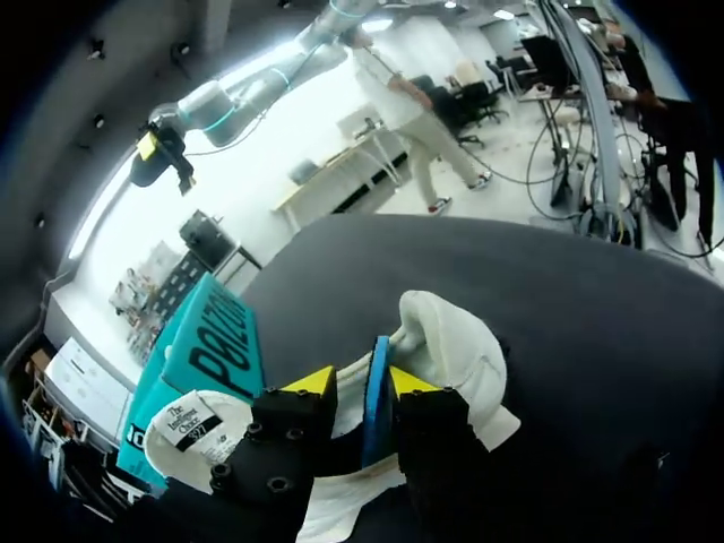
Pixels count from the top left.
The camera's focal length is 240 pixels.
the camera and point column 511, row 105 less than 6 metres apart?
Yep.
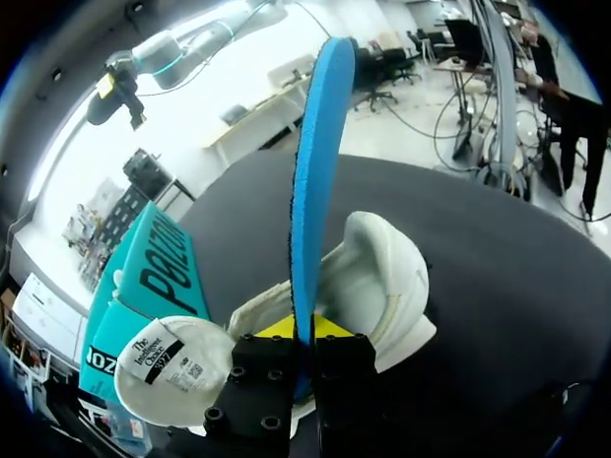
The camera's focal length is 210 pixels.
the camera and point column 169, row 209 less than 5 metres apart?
Yep.
